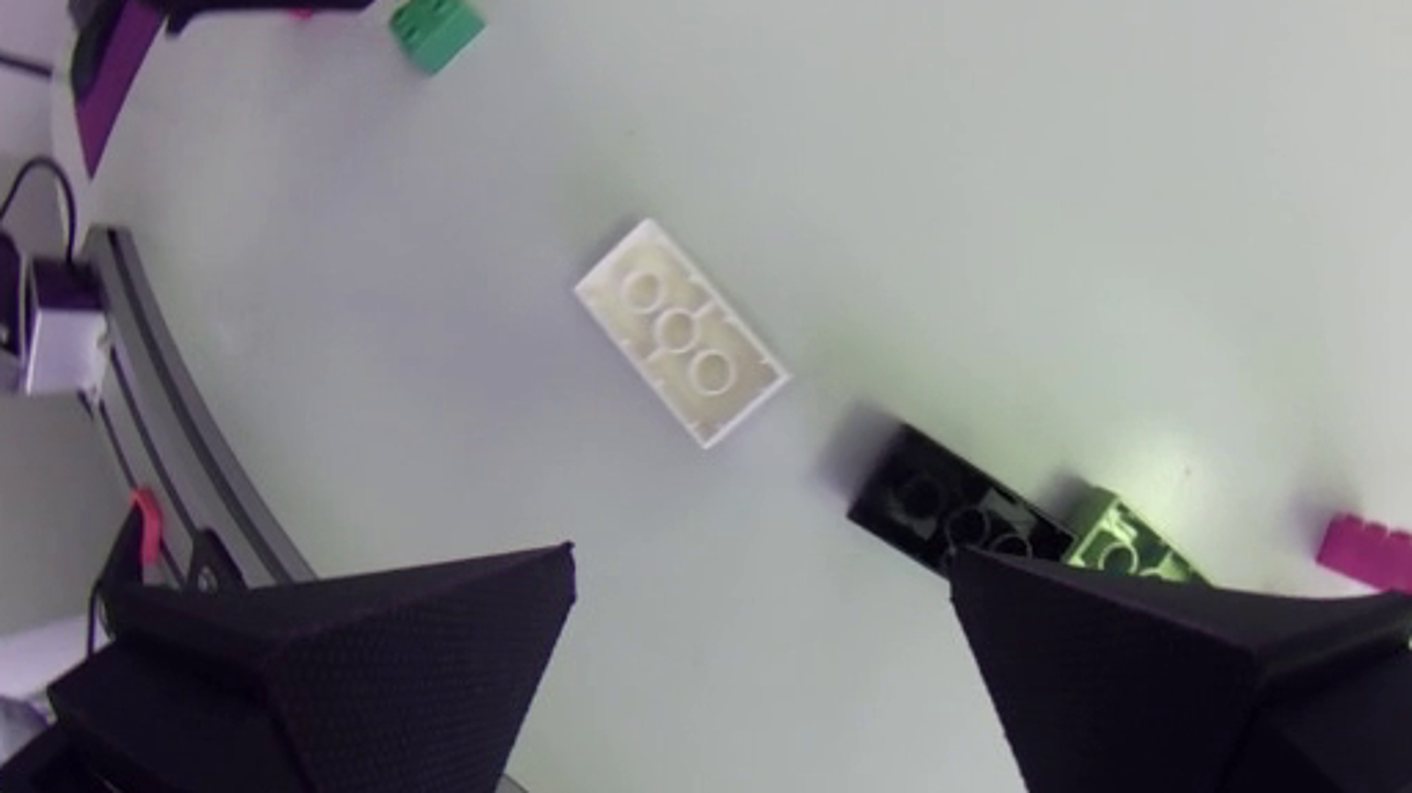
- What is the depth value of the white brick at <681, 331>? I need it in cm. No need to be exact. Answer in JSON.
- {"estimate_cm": 20}
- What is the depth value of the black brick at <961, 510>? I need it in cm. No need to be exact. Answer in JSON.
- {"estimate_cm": 17}
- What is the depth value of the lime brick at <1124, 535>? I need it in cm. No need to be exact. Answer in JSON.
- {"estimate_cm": 17}
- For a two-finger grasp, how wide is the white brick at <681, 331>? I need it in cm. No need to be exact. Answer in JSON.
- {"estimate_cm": 4}
